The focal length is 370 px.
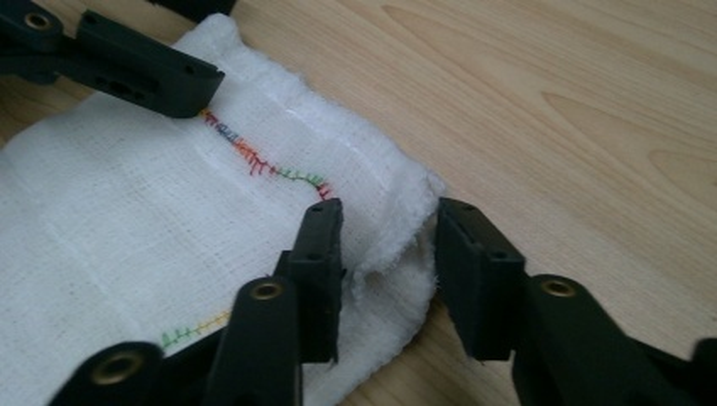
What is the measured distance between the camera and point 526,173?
122 mm

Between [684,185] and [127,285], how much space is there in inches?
6.46

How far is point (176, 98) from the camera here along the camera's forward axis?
0.122m

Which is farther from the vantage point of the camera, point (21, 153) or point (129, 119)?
point (129, 119)

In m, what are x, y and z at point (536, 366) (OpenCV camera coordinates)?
(0.030, 0.027, 0.061)

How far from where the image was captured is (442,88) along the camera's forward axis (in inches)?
5.45

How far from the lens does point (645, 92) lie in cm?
13.1

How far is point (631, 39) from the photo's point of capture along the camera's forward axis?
141 millimetres

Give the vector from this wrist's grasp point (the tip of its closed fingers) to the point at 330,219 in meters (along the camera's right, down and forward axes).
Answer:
(-0.015, -0.003, -0.030)

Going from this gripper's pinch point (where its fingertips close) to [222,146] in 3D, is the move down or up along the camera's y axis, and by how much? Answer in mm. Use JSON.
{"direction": "up", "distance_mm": 25}

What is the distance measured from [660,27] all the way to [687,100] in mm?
36

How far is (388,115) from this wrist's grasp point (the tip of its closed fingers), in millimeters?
45

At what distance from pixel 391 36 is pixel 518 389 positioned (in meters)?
0.134

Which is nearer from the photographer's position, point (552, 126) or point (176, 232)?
point (176, 232)

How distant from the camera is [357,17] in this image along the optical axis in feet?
0.517

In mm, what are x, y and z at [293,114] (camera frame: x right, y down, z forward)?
(-21, -29, 120)

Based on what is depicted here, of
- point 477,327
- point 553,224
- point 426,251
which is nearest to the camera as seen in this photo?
point 477,327

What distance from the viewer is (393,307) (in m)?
0.086

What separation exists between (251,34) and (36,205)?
103 mm

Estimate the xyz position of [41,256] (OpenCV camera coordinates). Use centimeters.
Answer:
(-8.0, 1.4, 9.2)

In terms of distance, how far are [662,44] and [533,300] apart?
13.9cm

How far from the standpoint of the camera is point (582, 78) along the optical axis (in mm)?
136

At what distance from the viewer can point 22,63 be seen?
0.100m

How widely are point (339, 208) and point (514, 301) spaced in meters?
0.043

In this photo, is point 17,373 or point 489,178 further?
point 489,178

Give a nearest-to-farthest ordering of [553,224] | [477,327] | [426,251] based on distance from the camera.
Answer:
[477,327], [426,251], [553,224]

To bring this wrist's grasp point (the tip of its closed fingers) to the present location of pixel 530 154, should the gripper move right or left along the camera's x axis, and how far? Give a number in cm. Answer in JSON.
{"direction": "right", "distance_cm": 5.0}
